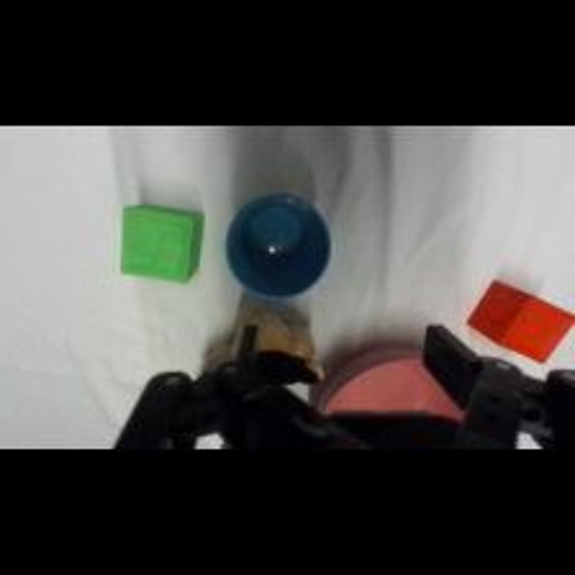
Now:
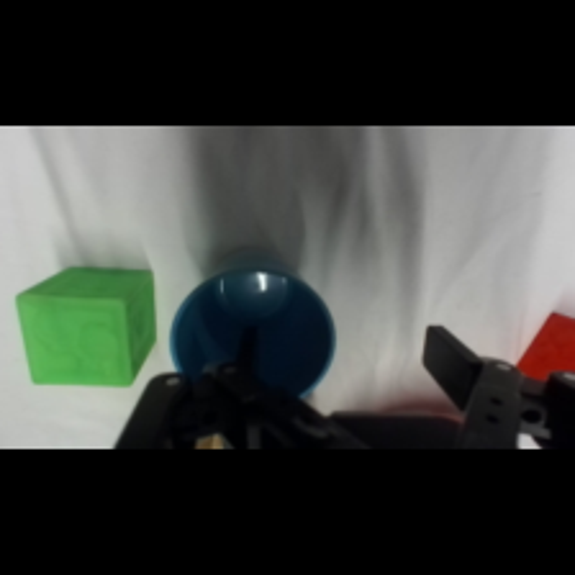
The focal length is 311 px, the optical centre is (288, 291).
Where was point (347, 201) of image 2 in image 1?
[347, 177]
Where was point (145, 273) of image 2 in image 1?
[199, 214]
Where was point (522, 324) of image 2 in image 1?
[470, 287]
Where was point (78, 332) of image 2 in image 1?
[157, 238]
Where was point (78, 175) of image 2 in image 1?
[165, 139]
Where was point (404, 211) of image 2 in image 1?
[386, 189]
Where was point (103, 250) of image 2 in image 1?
[173, 194]
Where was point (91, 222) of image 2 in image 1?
[167, 172]
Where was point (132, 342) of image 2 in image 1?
[190, 253]
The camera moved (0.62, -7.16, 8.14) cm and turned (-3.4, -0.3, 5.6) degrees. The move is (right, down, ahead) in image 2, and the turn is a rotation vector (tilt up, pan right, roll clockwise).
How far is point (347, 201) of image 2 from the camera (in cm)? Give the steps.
Same point in image 1: (347, 177)
Lens distortion: small
With the camera's turn undone = (347, 177) rotated by (3.4, 0.3, -5.6) degrees = (338, 150)
Disparity in y = 150 - 201 = -51 px
Pixels from centre = 150 - 291 = -141 px
Depth = (focal length · move down - pixels from centre · move ahead) / disparity = (311 · (-7.16) - (-141) · 8.14) / (-51) = (-2226.76 - (-1147.74)) / (-51) = -1079.02 / (-51) = 21.2 cm
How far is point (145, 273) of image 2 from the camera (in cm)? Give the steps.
Same point in image 1: (199, 214)
Lens distortion: small
With the camera's turn undone = (199, 214) rotated by (3.4, 0.3, -5.6) degrees = (191, 203)
Disparity in y = 203 - 273 = -70 px
Pixels from centre = 203 - 291 = -88 px
Depth = (focal length · move down - pixels from centre · move ahead) / disparity = (311 · (-7.16) - (-88) · 8.14) / (-70) = (-2226.76 - (-716.32)) / (-70) = -1510.44 / (-70) = 21.6 cm
